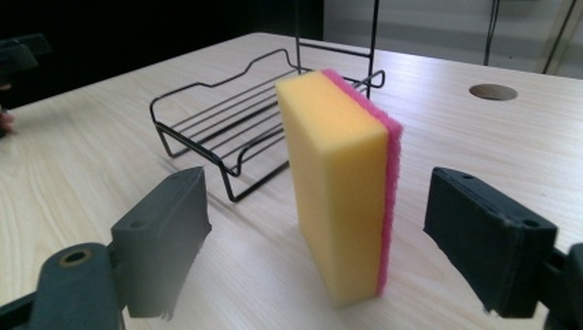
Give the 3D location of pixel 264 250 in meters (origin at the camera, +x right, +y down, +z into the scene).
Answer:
(-0.018, 0.058, 0.200)

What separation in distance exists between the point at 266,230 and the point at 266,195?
0.120ft

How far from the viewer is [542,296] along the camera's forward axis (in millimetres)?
66

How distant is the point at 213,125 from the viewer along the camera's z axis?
0.35m

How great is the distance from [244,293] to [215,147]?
6.72 inches

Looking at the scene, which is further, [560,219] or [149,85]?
[149,85]

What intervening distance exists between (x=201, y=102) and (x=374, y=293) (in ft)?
1.11

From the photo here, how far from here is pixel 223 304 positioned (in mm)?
173

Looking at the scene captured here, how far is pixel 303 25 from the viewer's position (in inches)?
49.24

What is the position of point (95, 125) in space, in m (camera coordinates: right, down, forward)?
(-0.254, -0.050, 0.387)

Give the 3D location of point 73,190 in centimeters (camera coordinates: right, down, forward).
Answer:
(-20.2, 2.4, 27.6)

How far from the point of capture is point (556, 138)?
26.7 cm

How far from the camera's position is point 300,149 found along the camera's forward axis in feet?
0.43

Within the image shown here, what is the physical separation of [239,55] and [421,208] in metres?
0.47

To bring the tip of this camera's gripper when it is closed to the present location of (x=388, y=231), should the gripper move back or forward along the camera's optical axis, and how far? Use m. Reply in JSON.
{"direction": "forward", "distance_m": 0.021}

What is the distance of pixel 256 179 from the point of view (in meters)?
0.26

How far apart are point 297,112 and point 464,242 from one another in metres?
0.08

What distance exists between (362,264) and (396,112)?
0.772 feet

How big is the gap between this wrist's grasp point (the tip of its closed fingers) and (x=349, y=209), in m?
0.02

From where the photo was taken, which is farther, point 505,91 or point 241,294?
point 505,91

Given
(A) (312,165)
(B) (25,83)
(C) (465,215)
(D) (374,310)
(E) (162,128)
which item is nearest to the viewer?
(C) (465,215)

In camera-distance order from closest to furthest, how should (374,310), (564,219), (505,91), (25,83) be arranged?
1. (374,310)
2. (564,219)
3. (505,91)
4. (25,83)

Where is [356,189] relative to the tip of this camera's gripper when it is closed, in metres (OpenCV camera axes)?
(0.016, 0.003, 0.000)

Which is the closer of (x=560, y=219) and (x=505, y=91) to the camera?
(x=560, y=219)

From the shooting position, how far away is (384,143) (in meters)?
0.10

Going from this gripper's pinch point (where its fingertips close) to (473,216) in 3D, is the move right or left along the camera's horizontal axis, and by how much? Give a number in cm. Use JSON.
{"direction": "right", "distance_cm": 3.9}

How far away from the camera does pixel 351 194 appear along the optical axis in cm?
11.3
